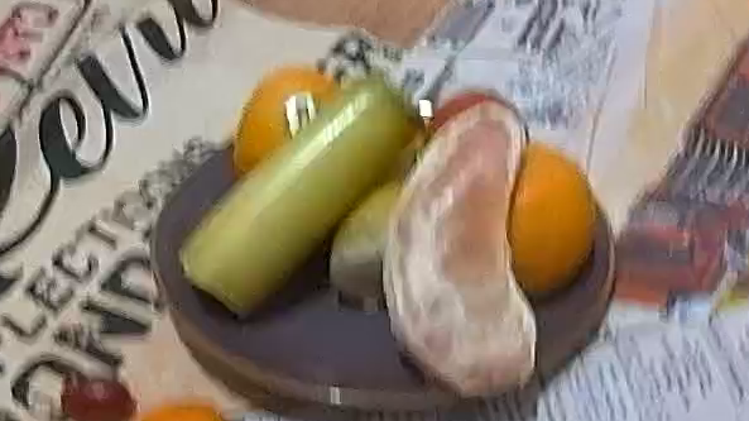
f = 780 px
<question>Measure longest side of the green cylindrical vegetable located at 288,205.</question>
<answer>10.6 cm.</answer>
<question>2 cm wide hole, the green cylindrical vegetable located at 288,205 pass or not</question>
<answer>No.</answer>
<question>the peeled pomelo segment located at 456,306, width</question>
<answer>4.2 cm.</answer>
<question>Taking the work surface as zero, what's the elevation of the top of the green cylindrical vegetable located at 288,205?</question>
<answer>6.3 cm.</answer>
